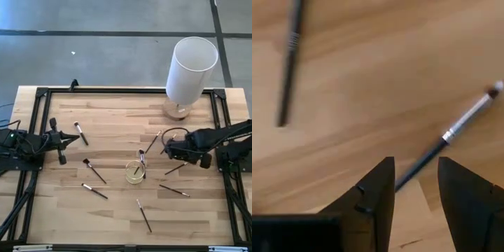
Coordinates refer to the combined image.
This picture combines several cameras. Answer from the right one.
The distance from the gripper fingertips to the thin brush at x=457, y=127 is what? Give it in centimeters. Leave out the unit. 5.7
